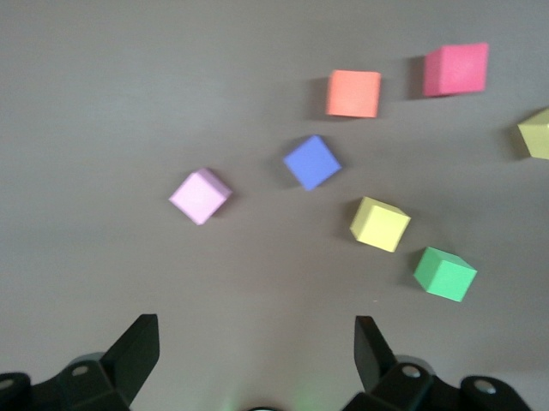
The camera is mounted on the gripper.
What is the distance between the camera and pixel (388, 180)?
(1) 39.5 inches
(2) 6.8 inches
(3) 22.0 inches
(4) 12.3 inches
3
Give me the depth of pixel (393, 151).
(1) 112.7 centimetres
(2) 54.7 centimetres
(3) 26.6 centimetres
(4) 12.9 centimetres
2
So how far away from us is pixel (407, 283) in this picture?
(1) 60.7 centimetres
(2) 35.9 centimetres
1
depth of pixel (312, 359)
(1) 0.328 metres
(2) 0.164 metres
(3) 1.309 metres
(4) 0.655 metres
4
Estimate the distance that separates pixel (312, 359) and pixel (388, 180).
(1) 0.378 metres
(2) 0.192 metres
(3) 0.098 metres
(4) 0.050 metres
1
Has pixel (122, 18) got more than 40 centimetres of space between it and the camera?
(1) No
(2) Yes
2
